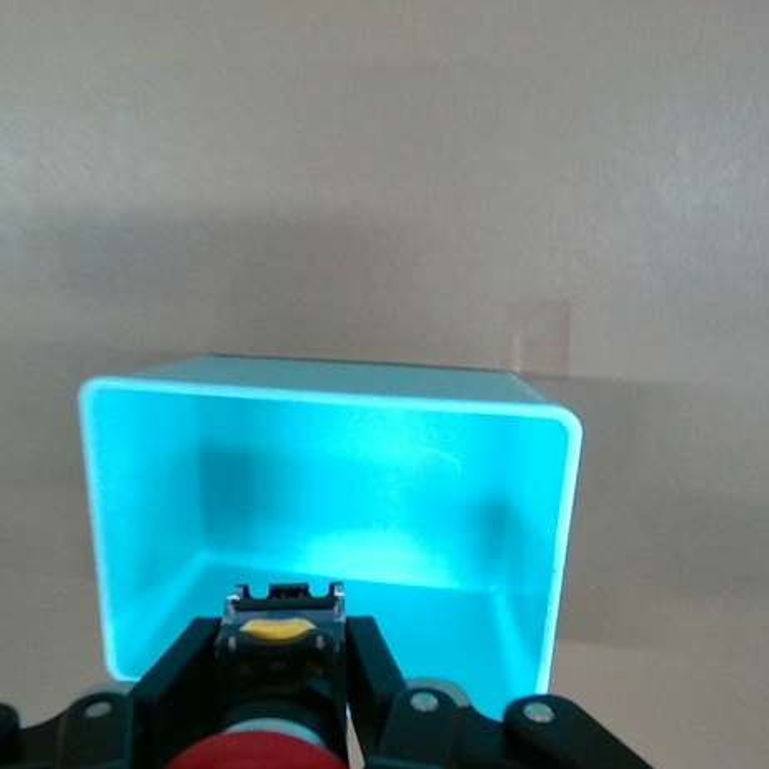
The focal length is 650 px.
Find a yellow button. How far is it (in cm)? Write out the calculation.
Location: (262, 628)
Opposite edges: (242, 631), (315, 628)
Size in the image = √((315 - 242)² + (631 - 628)²) = 73 px
Physical size ≈ 1.6 cm
Depth = focal length · physical size / size in the image = 650 · 1.6 / 73 = 14.2 cm
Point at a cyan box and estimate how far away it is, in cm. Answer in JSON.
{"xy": [410, 483], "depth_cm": 25.6}
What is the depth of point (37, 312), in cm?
26.4
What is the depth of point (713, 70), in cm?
20.1
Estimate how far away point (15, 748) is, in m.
0.104
